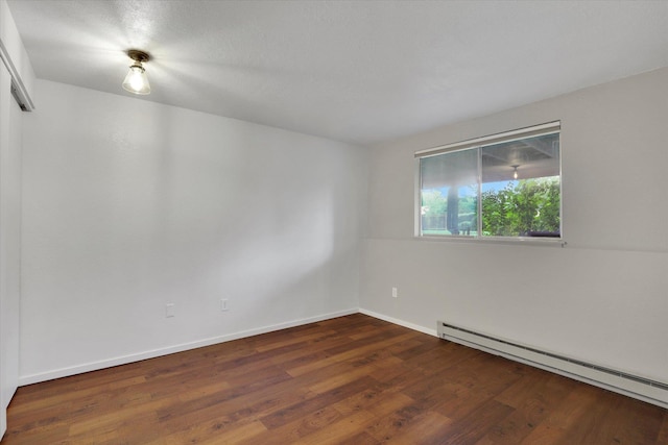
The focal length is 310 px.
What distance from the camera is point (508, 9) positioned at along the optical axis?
5.43 ft

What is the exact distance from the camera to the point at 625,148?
2377mm

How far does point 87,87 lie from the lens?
2.63 meters

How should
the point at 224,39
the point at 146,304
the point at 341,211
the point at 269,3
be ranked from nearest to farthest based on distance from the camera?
the point at 269,3, the point at 224,39, the point at 146,304, the point at 341,211

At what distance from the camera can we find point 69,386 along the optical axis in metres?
2.40

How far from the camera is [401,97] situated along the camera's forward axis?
2.79 meters

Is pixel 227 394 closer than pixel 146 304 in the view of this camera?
Yes

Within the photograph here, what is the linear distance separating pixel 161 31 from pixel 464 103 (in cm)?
247

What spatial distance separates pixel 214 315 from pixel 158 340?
1.77ft

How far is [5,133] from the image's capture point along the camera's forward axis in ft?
6.02

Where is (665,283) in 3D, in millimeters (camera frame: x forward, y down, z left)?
(2172, 426, -2294)

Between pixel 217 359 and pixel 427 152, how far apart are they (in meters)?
3.17

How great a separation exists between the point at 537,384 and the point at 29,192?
424 cm

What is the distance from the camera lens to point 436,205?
3801mm

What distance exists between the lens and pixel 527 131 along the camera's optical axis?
2.91m

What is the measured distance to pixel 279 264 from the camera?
375 centimetres

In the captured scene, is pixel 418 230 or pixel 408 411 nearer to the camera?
pixel 408 411

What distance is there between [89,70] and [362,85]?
208cm

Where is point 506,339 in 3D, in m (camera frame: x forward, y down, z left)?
(2.94, 1.09, -1.62)

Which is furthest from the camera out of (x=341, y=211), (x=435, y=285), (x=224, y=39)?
(x=341, y=211)

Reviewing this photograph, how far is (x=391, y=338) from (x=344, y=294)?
1.08 m

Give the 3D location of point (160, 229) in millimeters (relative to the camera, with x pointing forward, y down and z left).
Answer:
(2988, 70, 1655)

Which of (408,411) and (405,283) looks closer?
(408,411)
